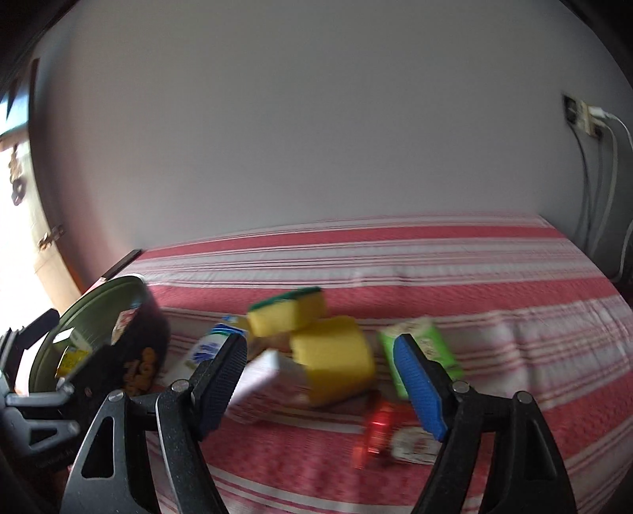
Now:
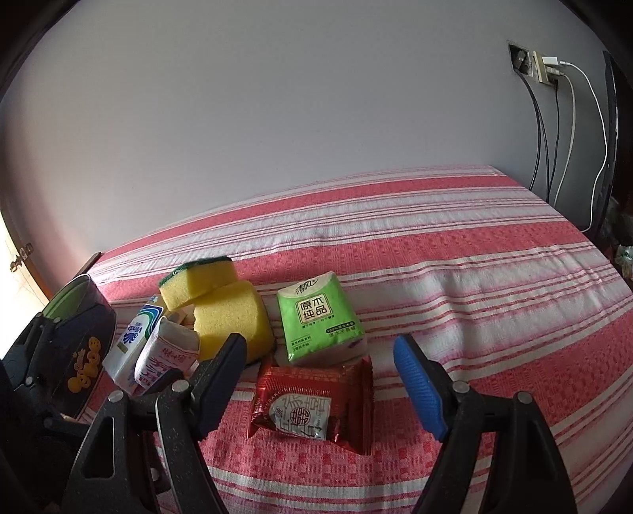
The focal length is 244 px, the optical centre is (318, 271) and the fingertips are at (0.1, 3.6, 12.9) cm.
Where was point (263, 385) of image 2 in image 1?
[380, 420]
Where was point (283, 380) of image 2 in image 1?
[401, 415]
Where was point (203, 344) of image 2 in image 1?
[312, 379]
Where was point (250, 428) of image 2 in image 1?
[363, 459]
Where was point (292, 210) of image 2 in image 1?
[366, 243]
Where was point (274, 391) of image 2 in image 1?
[394, 425]
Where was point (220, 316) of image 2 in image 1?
[329, 351]
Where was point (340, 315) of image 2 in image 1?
[445, 359]
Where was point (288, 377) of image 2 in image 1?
[405, 413]
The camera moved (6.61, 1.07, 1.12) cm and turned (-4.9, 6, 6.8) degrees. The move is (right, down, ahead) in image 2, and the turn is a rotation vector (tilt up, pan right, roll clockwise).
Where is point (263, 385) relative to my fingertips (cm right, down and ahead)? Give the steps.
Same point in image 1: (380, 420)
Lens distortion: too large to triangulate
Depth by eye ~ 11.6 cm
Right of the camera ~ -2.9 cm
Down from the camera ~ 6.0 cm
From the fingertips = (right, down, depth) - fingertips = (-2.9, 6.0, 11.6) - (0.1, 3.6, 12.9) = (-3.0, 2.4, -1.3) cm
Between the fingers? no
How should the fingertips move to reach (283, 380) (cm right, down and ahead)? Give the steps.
Same point in image 1: (401, 415)
Lens distortion: too large to triangulate
Depth by eye ~ 11.7 cm
Right of the camera ~ -1.8 cm
Down from the camera ~ 5.6 cm
From the fingertips = (right, down, depth) - fingertips = (-1.8, 5.6, 11.7) - (0.1, 3.6, 12.9) = (-1.9, 2.0, -1.2) cm
Between the fingers? maybe
